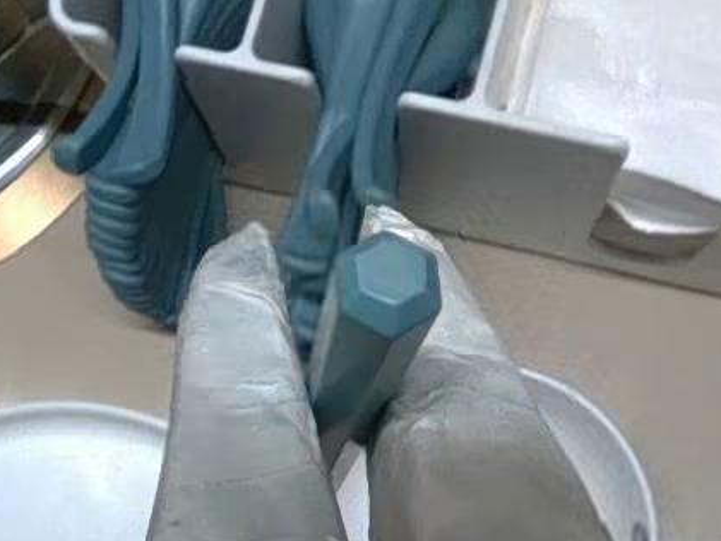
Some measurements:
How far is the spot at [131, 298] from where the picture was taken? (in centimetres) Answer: 42.0 centimetres
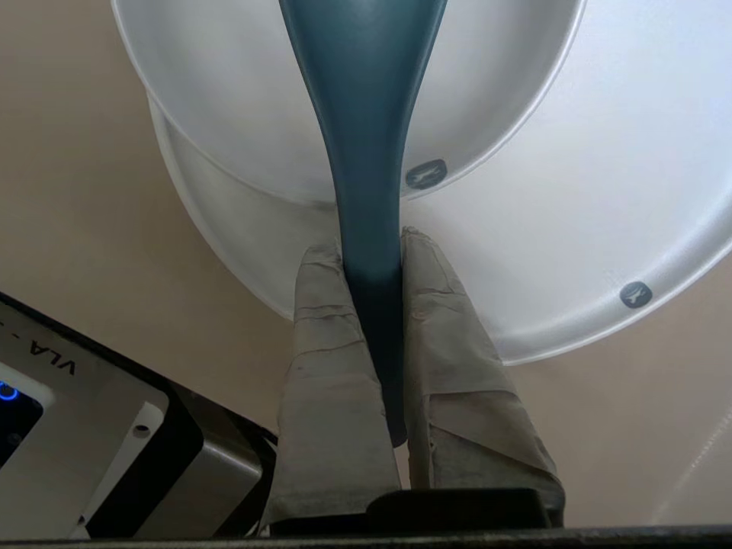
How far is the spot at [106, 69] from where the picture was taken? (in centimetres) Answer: 18.4 centimetres
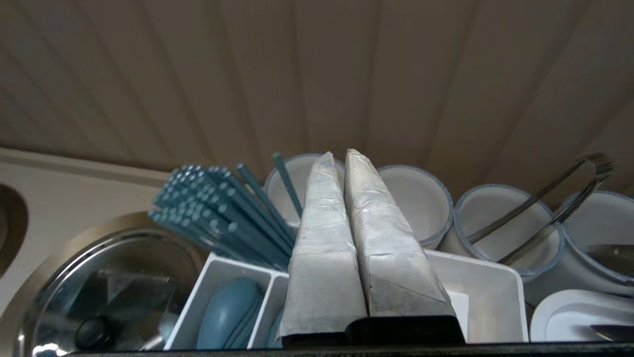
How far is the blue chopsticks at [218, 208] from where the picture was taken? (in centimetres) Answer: 24.9 centimetres
